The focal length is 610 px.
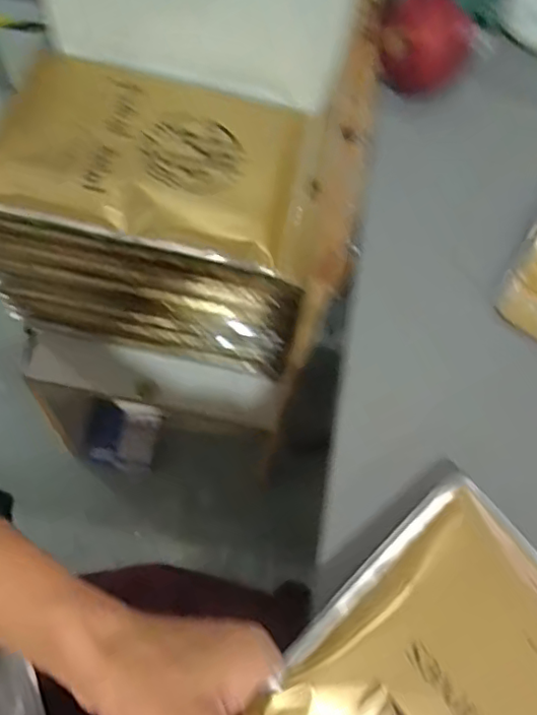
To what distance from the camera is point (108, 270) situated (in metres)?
0.67

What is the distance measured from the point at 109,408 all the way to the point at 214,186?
21.33 inches

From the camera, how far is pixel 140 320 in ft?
2.44

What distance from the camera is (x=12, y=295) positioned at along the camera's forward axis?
0.74m

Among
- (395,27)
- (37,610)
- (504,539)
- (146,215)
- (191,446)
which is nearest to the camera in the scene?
(37,610)

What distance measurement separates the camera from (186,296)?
0.68m

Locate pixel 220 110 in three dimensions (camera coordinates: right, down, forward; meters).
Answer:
(-0.054, -0.277, 0.675)

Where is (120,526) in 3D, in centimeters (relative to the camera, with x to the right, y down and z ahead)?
(-25.5, 29.0, 104.9)

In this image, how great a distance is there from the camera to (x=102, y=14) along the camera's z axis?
0.66 m

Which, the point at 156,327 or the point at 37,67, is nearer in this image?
the point at 37,67

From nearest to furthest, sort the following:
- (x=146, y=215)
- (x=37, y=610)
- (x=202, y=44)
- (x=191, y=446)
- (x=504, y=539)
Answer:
(x=37, y=610) → (x=504, y=539) → (x=146, y=215) → (x=202, y=44) → (x=191, y=446)

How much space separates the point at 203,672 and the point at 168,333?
1.759 ft

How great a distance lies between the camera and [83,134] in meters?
0.63

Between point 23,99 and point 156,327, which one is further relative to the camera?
point 156,327

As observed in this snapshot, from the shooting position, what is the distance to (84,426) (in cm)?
105.5

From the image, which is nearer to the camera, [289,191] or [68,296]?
[289,191]

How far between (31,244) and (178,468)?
0.52 metres

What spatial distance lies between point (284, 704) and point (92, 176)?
509 mm

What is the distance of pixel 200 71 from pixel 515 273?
0.47 metres

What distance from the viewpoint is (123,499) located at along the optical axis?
1.06 metres

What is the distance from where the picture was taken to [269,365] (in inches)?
30.27

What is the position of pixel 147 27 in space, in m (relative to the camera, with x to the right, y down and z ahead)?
(-0.136, -0.372, 0.678)

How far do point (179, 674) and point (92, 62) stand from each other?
0.65 metres
